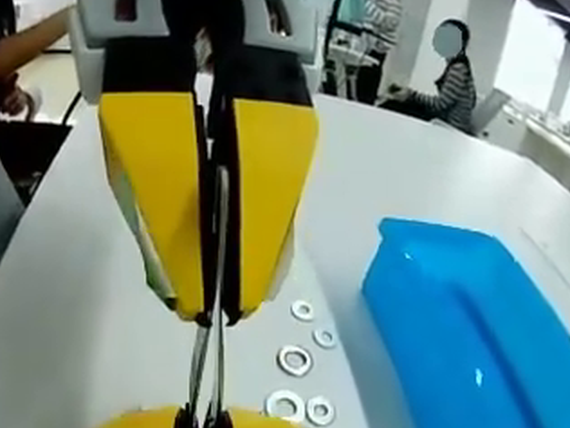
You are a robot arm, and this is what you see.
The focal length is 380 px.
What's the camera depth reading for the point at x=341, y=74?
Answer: Close to 2.270 m.
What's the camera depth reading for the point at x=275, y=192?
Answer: Close to 0.078 m.
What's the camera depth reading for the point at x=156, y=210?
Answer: Close to 0.069 m.
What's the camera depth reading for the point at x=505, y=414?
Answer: Close to 0.186 m.
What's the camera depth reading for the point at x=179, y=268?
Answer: Close to 0.068 m.
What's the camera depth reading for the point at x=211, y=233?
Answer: Close to 0.075 m.
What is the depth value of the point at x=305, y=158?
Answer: I'd say 0.083 m.
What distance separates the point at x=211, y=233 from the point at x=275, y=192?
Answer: Around 0.015 m, point to point.
